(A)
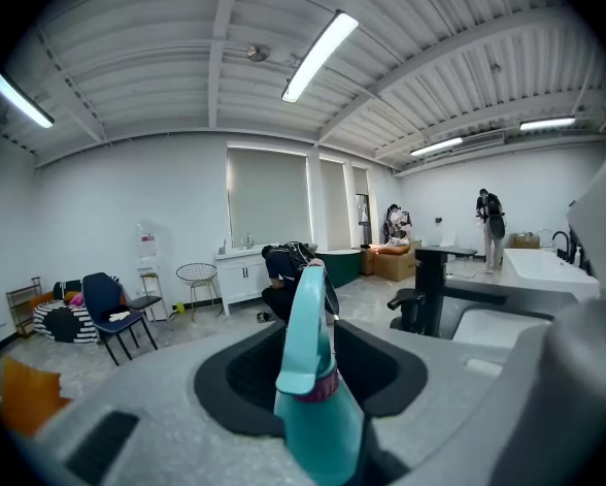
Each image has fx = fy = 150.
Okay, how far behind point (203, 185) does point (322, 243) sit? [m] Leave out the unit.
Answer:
1.06
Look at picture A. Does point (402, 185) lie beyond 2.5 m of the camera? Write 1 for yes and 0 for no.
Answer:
1
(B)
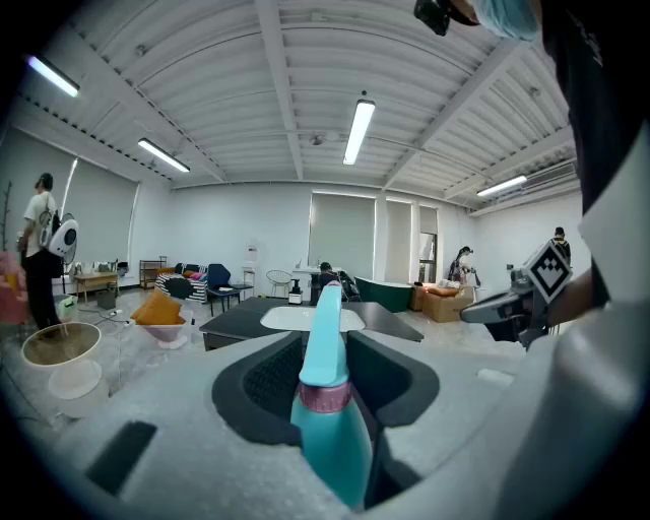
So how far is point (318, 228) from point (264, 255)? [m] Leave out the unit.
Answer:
1.39
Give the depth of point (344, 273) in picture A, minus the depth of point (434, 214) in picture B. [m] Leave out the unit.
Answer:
-1.06
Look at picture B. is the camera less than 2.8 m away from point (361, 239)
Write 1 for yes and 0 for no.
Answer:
0
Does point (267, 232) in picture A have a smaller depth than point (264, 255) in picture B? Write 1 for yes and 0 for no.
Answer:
1
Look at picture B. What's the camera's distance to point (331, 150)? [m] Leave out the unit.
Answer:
2.49
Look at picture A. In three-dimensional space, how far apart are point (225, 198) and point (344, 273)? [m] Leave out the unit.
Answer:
2.41
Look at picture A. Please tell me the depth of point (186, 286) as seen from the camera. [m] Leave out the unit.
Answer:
2.02
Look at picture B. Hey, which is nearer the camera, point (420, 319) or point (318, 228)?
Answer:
point (420, 319)
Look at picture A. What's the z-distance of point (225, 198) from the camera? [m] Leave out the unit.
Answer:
2.33
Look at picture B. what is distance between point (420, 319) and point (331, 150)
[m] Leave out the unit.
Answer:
3.56
